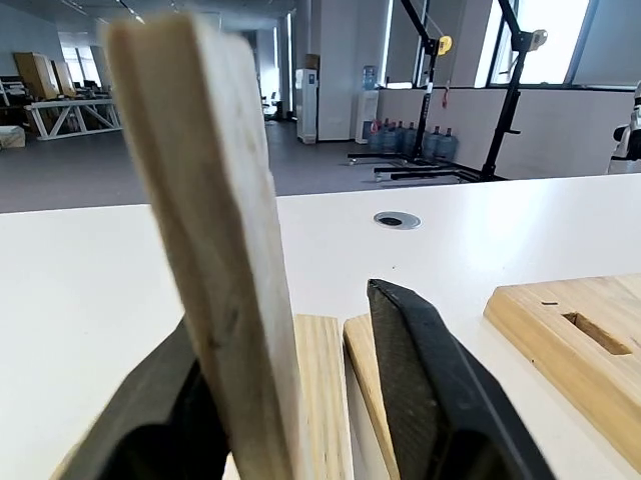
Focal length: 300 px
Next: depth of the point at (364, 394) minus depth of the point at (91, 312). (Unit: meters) -0.064 m
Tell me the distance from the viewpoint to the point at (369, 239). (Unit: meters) 0.337 m
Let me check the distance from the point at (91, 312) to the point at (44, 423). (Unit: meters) 0.089 m
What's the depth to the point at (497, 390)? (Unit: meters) 0.058 m
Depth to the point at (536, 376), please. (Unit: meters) 0.178 m
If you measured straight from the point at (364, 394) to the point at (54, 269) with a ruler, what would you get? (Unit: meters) 0.287 m
